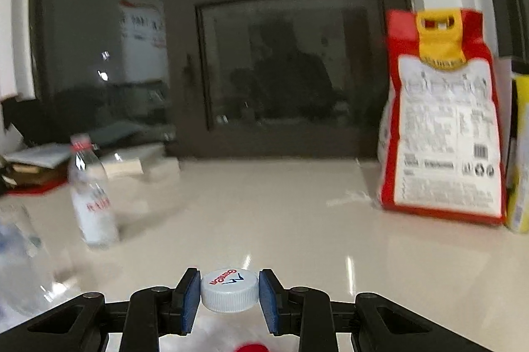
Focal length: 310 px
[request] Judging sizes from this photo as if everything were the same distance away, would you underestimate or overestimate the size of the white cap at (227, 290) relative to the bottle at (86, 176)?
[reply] overestimate
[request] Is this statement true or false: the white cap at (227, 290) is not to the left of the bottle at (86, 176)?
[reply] true
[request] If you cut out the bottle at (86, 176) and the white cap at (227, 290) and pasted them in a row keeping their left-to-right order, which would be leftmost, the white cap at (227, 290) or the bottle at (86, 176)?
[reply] the bottle
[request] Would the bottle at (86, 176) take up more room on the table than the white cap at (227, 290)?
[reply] yes
